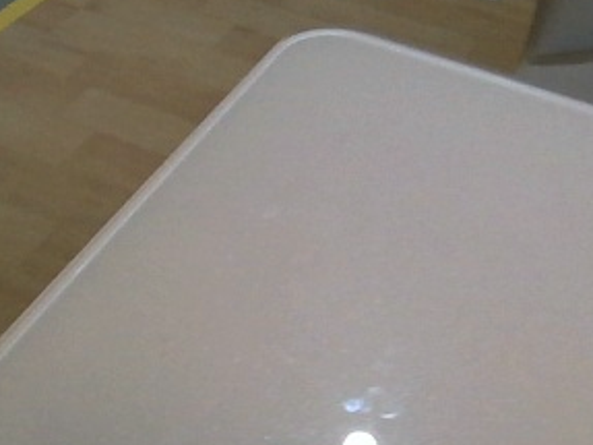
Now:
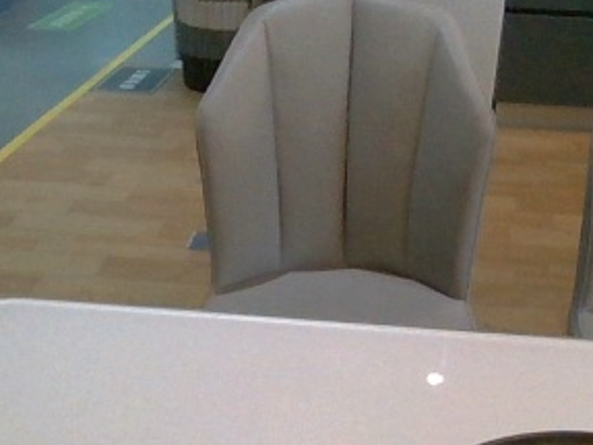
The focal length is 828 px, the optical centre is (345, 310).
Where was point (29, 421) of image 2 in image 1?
[378, 222]
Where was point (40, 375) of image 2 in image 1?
[389, 155]
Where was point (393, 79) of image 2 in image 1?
out of view
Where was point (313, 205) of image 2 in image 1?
out of view
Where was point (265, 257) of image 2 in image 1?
out of view
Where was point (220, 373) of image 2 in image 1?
out of view
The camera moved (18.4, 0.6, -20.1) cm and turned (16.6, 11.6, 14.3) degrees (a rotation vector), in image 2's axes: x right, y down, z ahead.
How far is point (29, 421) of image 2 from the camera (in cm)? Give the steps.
In image 1: (378, 222)
Lens distortion: small
With the camera's turn undone = (378, 222) rotated by (-16.6, -11.6, -14.3) degrees = (216, 479)
Parallax in x = 216 − 29 = 187 px
Pixels from centre = 216 − 345 = -129 px
Depth = (focal length × move right − pixels from centre × move ahead) / parallax = (828 × 18.4 − (-129) × (-20.1)) / 187 = (15235.2 − 2592.9) / 187 = 12642.3 / 187 = 67.6 cm
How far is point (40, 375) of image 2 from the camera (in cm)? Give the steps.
In image 1: (389, 155)
Lens distortion: small
With the camera's turn undone = (389, 155) rotated by (-16.6, -11.6, -14.3) degrees = (212, 410)
Parallax in x = 212 − 40 = 172 px
Pixels from centre = 212 − 345 = -133 px
Depth = (focal length × move right − pixels from centre × move ahead) / parallax = (828 × 18.4 − (-133) × (-20.1)) / 172 = (15235.2 − 2673.3) / 172 = 12561.9 / 172 = 73.0 cm
